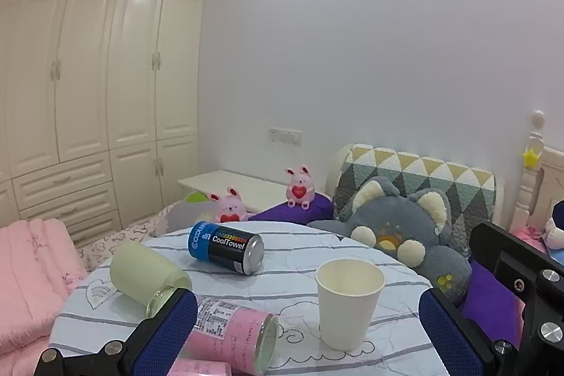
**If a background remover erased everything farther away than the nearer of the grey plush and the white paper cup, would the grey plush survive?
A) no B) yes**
A

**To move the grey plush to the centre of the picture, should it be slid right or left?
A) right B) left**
B

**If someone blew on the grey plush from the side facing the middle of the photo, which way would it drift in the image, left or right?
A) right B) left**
A

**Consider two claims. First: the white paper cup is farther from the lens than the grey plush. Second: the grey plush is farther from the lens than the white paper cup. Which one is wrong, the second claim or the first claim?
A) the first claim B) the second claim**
A

